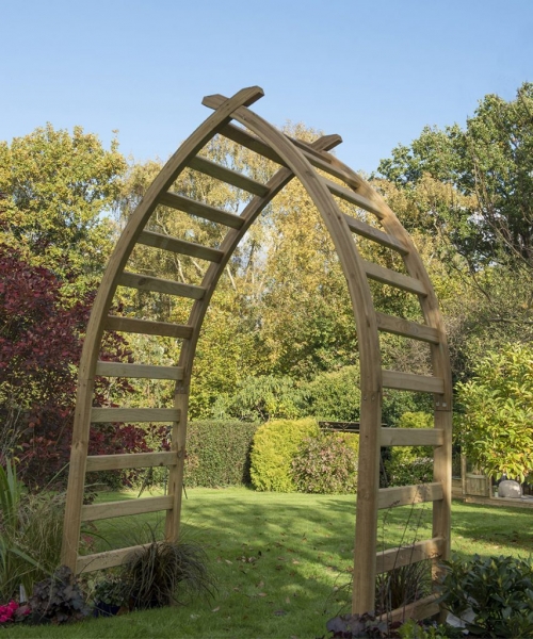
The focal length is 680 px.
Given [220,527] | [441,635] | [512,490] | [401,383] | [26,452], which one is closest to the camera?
[441,635]

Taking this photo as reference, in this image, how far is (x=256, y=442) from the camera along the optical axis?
14914 mm

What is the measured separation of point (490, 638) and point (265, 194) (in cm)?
307

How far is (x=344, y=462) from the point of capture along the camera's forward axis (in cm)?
1414

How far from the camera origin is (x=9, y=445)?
20.7 ft

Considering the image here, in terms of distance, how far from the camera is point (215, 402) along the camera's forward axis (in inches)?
741

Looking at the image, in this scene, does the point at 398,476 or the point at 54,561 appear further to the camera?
the point at 398,476

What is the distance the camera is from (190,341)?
5.28 meters

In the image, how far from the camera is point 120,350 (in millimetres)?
6902

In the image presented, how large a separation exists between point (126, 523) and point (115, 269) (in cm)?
478

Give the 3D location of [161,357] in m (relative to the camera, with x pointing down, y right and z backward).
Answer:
(1.01, -2.80, -18.17)

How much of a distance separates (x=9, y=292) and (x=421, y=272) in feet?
13.4

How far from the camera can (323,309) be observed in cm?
1998

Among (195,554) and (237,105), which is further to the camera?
(195,554)

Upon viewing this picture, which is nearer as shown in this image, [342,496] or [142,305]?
[342,496]

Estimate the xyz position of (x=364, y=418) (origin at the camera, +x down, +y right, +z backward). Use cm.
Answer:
(47, 47, -328)

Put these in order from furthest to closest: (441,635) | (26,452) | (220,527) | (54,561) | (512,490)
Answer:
1. (512,490)
2. (220,527)
3. (26,452)
4. (54,561)
5. (441,635)

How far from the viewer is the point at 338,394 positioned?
1731 centimetres

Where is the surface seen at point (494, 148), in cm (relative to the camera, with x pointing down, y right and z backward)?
(-603, 803, -2405)

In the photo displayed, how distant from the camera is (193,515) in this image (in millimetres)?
9164

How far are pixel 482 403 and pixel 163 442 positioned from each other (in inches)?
140

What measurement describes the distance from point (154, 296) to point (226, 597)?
21318 millimetres

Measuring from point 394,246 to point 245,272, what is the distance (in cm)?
2126
